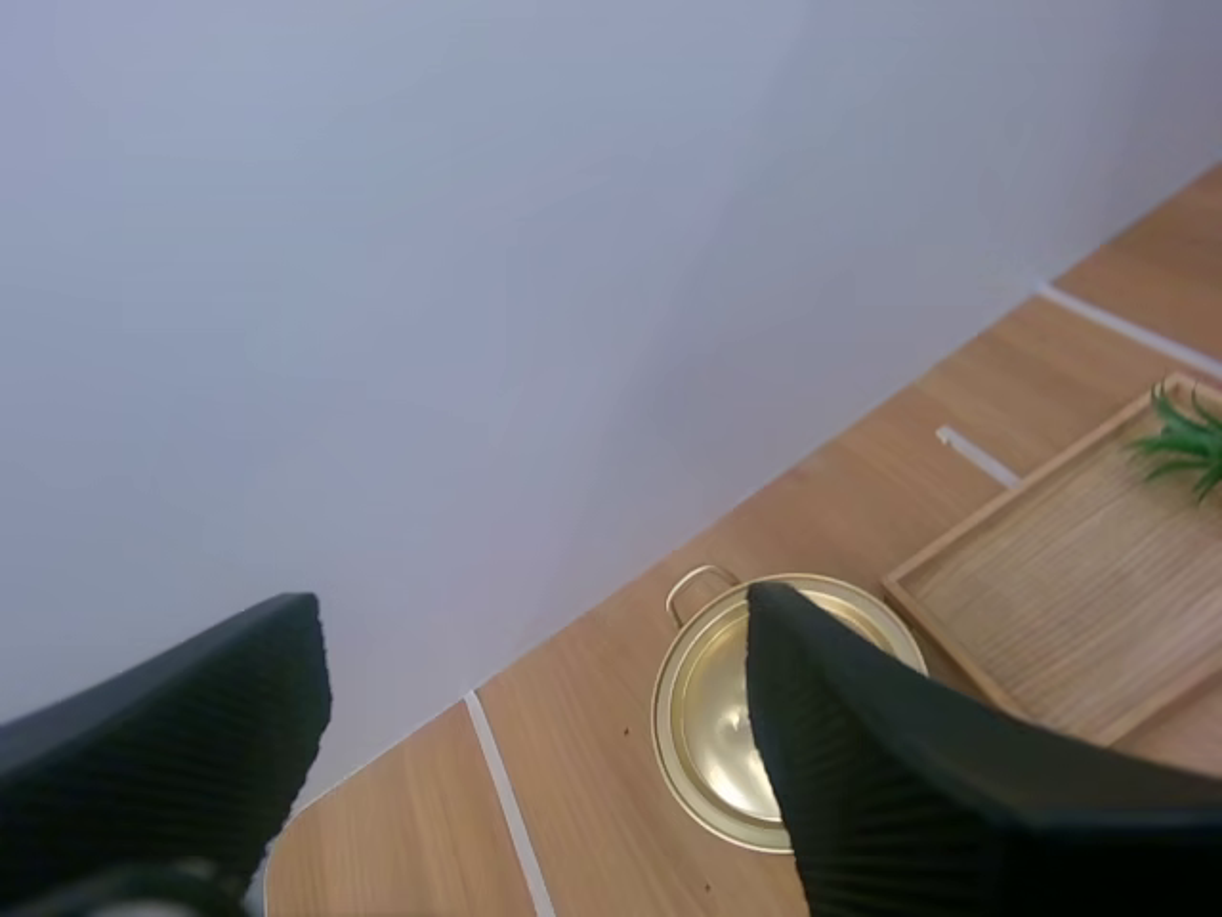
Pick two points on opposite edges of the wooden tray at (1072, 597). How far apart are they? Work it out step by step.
True size: about 16.4 cm
Edges: (1015, 487), (1172, 708)
Size in the image = sqrt((1172 - 1015)^2 + (708 - 487)^2) = 271 px
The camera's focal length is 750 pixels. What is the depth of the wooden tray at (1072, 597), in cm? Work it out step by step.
Distance = focal length * true size / size in the image = 750 * 16.4 / 271 = 45.4 cm
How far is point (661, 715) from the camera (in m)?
0.470
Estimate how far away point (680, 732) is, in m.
0.463
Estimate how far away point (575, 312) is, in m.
0.466
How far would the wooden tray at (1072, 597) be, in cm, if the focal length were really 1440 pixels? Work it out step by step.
Distance = focal length * true size / size in the image = 1440 * 16.4 / 271 = 87.1 cm
